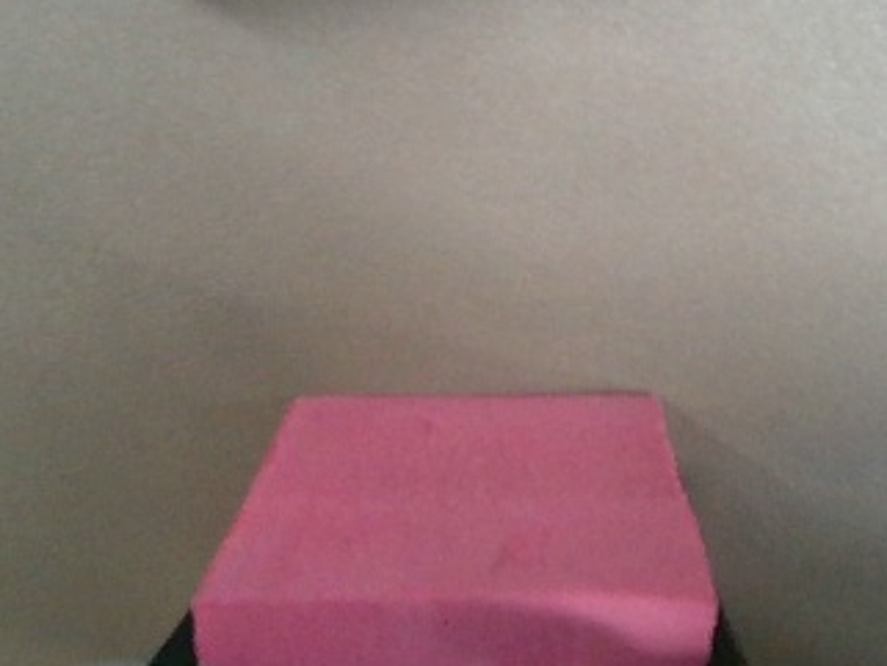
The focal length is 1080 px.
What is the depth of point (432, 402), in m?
0.168
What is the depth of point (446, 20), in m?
0.160
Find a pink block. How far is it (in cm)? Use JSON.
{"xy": [454, 603], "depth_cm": 11.6}
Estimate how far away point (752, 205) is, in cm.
16.6
